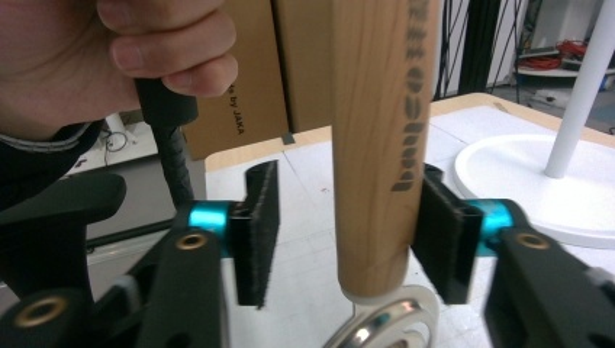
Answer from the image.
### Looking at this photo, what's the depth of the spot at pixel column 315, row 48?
1.76 m

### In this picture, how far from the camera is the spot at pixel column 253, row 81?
1.80 m

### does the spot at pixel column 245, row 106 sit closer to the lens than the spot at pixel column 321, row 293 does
No

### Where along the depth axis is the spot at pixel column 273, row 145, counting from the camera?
0.56 m

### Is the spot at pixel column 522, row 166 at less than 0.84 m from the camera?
Yes

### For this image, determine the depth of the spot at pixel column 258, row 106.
1.89 m

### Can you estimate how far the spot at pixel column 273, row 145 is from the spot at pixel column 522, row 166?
0.37 m

